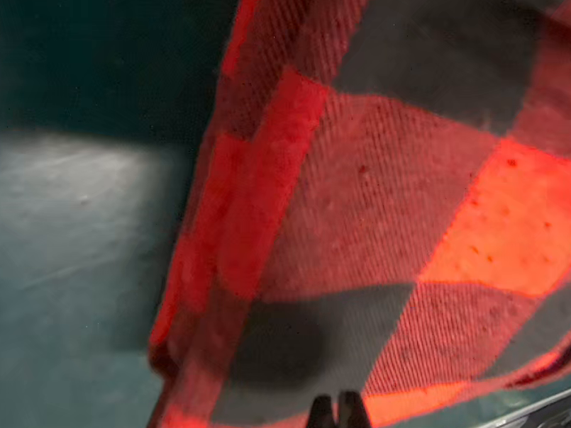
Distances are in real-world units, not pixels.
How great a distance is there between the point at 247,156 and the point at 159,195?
0.036 m

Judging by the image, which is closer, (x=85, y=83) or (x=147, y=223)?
(x=85, y=83)

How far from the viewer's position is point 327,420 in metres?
0.089

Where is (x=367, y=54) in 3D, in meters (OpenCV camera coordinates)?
(0.012, -0.021, 0.065)

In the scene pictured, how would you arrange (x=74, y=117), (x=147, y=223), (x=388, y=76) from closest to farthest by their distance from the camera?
(x=388, y=76) < (x=74, y=117) < (x=147, y=223)

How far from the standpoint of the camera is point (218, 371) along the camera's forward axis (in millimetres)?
97

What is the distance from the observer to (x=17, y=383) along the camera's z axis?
12.9 cm

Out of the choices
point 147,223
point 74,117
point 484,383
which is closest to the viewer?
point 74,117

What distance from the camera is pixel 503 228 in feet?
0.311

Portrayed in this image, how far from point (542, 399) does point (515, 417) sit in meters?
0.027

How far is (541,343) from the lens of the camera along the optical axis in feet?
0.444

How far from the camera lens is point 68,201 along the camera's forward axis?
0.328 feet

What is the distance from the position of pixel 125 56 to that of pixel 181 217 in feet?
0.129

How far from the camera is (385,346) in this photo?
0.348 feet

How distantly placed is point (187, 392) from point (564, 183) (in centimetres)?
8.5

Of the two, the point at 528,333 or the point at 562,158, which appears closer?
the point at 562,158

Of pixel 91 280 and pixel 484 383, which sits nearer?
pixel 91 280

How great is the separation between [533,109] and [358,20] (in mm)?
37

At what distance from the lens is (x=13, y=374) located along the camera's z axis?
0.415ft

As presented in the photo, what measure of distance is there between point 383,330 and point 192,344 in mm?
39

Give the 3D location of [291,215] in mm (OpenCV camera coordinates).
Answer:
(1, 0, 78)

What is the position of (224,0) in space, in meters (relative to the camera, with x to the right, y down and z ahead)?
(-0.011, -0.036, 0.084)

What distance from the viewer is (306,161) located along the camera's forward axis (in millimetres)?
73
